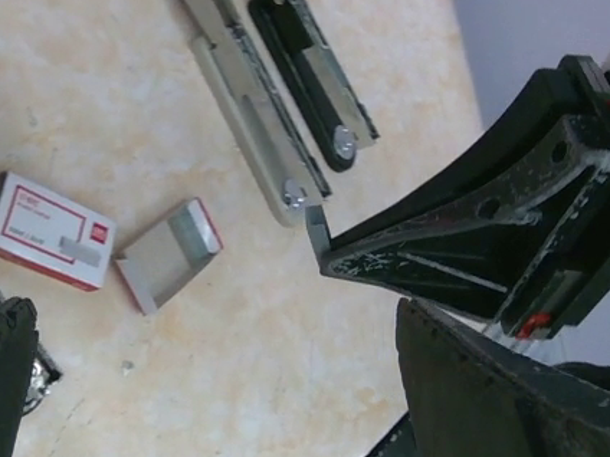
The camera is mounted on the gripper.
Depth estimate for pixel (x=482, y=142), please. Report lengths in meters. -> 0.262 meters
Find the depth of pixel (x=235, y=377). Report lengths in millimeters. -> 405 millimeters
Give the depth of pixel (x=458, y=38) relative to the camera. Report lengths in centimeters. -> 77.2 centimeters
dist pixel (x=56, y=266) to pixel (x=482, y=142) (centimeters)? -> 20.5 centimeters
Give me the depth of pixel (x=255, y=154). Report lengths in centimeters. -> 43.8 centimeters
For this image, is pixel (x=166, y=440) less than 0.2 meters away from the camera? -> no
